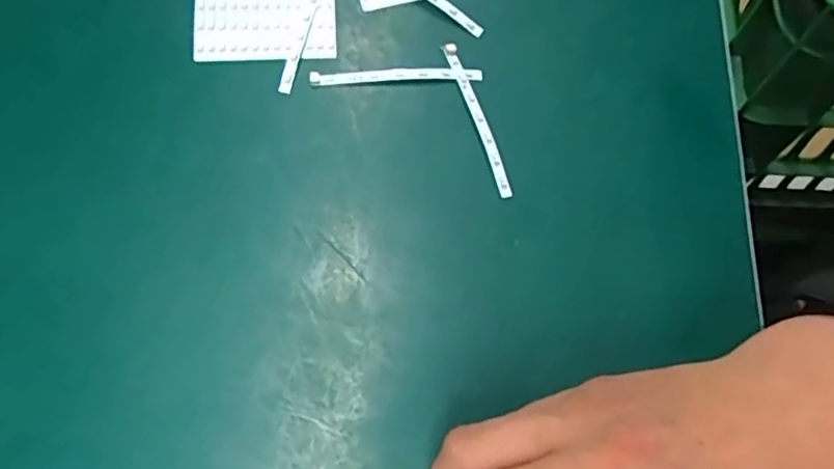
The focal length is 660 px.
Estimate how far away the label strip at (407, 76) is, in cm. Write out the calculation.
Edge pixels: (309, 79), (481, 72)
True size ≈ 8.8 cm
Size in the image = √((481 - 309)² + (79 - 72)²) = 172 px
Depth = focal length · true size / size in the image = 660 · 8.8 / 172 = 33.8 cm
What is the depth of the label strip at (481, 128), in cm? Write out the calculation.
Edge pixels: (451, 42), (512, 196)
True size ≈ 8.3 cm
Size in the image = √((512 - 451)² + (196 - 42)²) = 166 px
Depth = focal length · true size / size in the image = 660 · 8.3 / 166 = 33.0 cm
